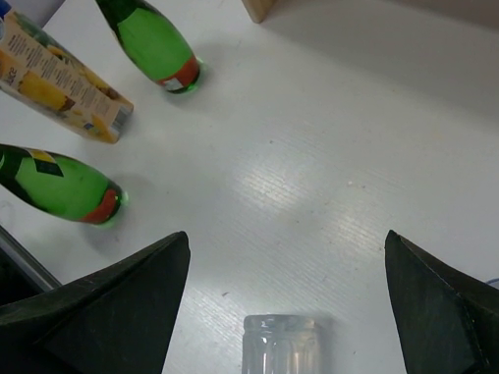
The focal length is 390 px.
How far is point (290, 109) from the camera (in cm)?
46.7
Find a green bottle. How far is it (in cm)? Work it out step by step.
Pixel: (149, 39)
Edges: (116, 37), (150, 6)
Apparent size = sqrt((150 - 116)^2 + (37 - 6)^2) = 46 px
Physical size ≈ 5.1 cm
Depth = focal length * physical size / apparent size = 390 * 5.1 / 46 = 43.2 cm
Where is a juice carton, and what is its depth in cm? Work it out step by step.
Pixel: (21, 59)
Edges: (15, 97), (58, 44)
Apparent size = sqrt((58 - 15)^2 + (97 - 44)^2) = 68 px
Physical size ≈ 7.4 cm
Depth = focal length * physical size / apparent size = 390 * 7.4 / 68 = 42.4 cm
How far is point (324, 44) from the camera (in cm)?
48.5
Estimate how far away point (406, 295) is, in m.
0.117
